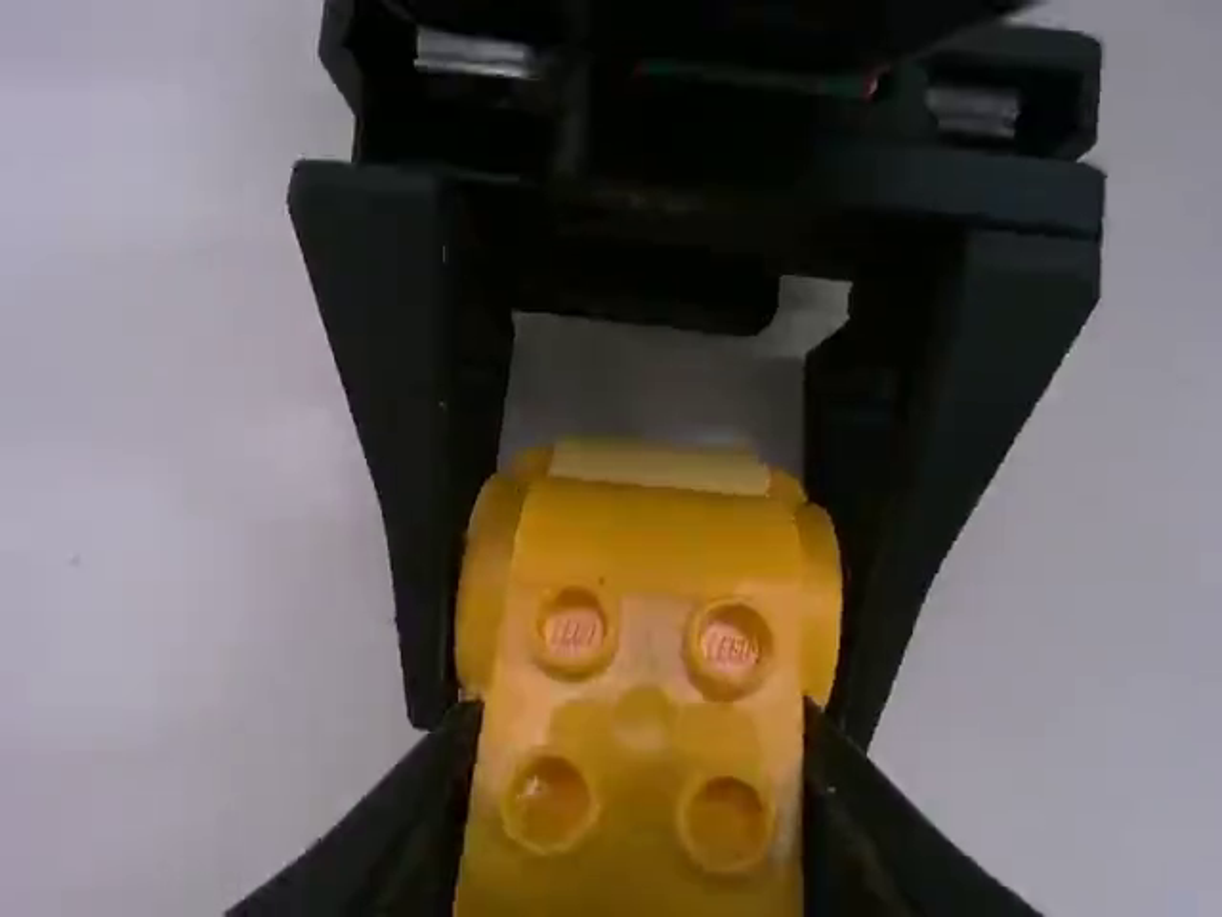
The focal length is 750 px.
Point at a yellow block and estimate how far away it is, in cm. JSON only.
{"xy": [652, 610], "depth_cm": 7.9}
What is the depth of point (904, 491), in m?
0.098
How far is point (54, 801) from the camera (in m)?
0.120
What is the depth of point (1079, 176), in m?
0.089
